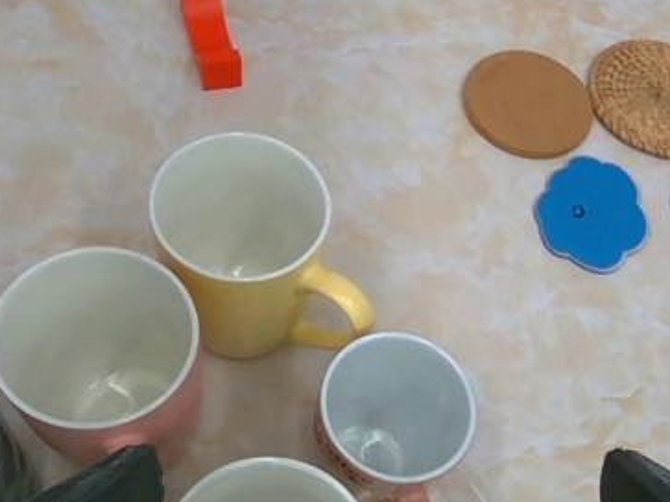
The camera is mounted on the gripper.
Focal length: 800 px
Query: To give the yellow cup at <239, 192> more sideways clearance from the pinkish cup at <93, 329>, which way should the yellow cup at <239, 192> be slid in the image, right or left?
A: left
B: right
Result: B
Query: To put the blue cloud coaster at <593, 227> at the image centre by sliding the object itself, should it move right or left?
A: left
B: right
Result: A
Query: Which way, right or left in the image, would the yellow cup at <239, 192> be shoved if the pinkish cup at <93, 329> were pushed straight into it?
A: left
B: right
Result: B
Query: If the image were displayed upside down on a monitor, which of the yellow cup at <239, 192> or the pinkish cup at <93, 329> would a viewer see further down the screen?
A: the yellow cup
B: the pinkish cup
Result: A
